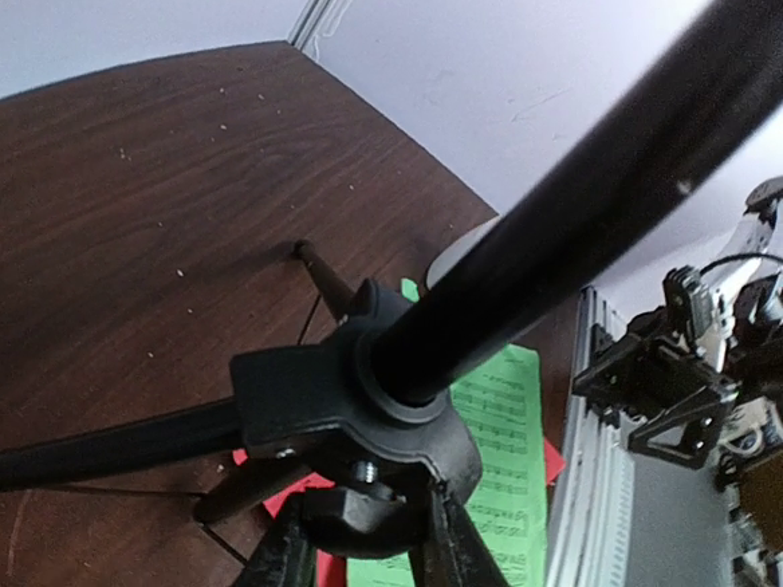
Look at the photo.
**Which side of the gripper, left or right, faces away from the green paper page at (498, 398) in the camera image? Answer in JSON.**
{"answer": "left"}

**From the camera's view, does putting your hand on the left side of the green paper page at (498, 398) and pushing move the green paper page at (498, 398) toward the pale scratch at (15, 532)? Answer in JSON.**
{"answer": "no"}

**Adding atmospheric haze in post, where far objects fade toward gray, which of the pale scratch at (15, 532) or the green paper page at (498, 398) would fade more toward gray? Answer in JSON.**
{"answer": "the green paper page"}

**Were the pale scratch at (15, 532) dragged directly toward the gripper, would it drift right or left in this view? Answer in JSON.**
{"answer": "right"}

